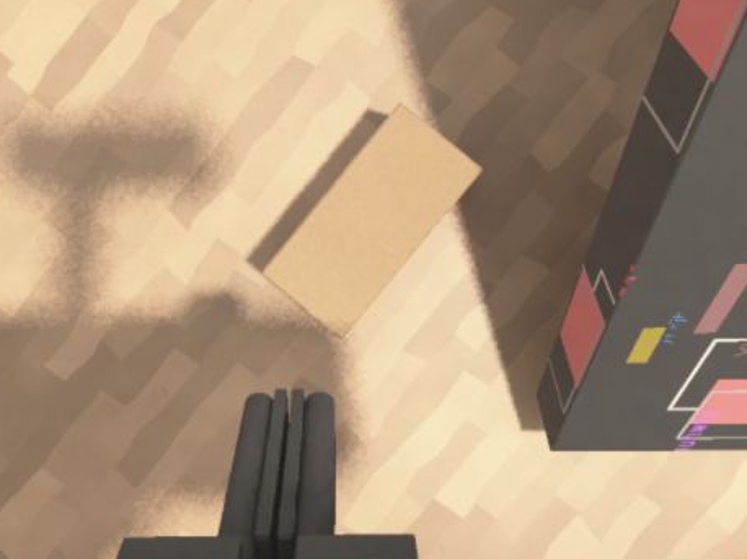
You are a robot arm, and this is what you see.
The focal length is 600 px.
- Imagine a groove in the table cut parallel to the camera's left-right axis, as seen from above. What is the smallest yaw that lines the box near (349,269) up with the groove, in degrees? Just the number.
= 51
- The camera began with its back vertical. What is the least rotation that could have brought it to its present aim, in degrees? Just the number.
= 84
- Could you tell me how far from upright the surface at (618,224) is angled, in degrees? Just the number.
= 0
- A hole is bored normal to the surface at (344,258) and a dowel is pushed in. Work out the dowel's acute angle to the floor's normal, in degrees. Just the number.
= 0
